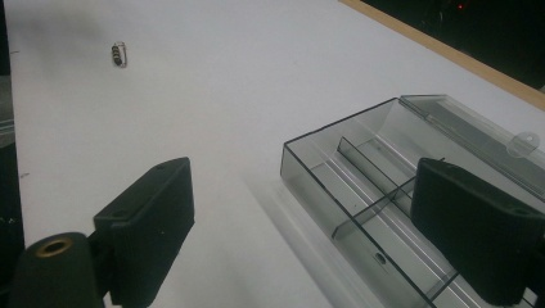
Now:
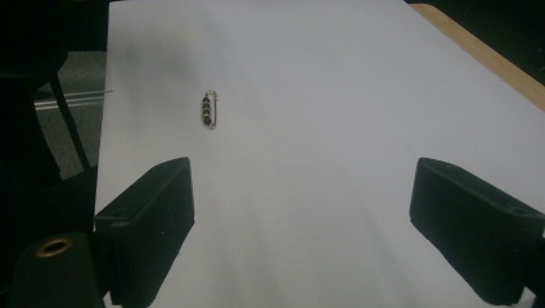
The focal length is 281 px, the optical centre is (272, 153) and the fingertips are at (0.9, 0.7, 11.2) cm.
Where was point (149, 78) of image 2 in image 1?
[57, 40]
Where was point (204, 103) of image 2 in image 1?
[113, 50]
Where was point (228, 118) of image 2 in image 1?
[138, 59]
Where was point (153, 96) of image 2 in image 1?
[63, 52]
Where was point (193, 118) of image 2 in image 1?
[105, 62]
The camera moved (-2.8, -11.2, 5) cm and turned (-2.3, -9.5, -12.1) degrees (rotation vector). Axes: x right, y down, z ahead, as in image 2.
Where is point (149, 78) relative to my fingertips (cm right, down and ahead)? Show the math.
In image 1: (57, 40)
Lens distortion: small
Without the rotation = (57, 40) rotated by (2.3, 9.5, 12.1) degrees = (146, 3)
Parallax in y = 3 − 78 = -75 px
Pixels from centre = 3 − 153 = -150 px
Depth = (focal length × move down − pixels from centre × move ahead) / parallax = (281 × (-11.2) − (-150) × 5) / (-75) = (-3147.2 − (-750)) / (-75) = -2397.2 / (-75) = 32.0 cm
Right of the camera = (x − centre x) × depth / focal length = (149 − 272) × 32.0 / 281 = -14.0 cm
Down from the camera = (y − centre y) × depth / focal length = (78 − 153) × 32.0 / 281 = -8.5 cm
Offset = (right, down, depth) − fingertips = (-14.0, -8.5, 32.0) − (0.9, 0.7, 11.2) = (-14.9, -9.2, 20.8) cm
Between the fingers? no
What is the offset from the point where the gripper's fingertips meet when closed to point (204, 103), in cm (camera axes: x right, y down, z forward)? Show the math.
In image 1: (113, 50)
Lens distortion: small
Without the rotation = (113, 50) rotated by (2.3, 9.5, 12.1) degrees = (191, 20)
Parallax in y = 20 − 103 = -83 px
Pixels from centre = 20 − 153 = -133 px
Depth = (focal length × move down − pixels from centre × move ahead) / parallax = (281 × (-11.2) − (-133) × 5) / (-83) = (-3147.2 − (-665)) / (-83) = -2482.2 / (-83) = 29.9 cm
Right of the camera = (x − centre x) × depth / focal length = (204 − 272) × 29.9 / 281 = -7.2 cm
Down from the camera = (y − centre y) × depth / focal length = (103 − 153) × 29.9 / 281 = -5.3 cm
Offset = (right, down, depth) − fingertips = (-7.2, -5.3, 29.9) − (0.9, 0.7, 11.2) = (-8.1, -6.0, 18.7) cm
Between the fingers? no
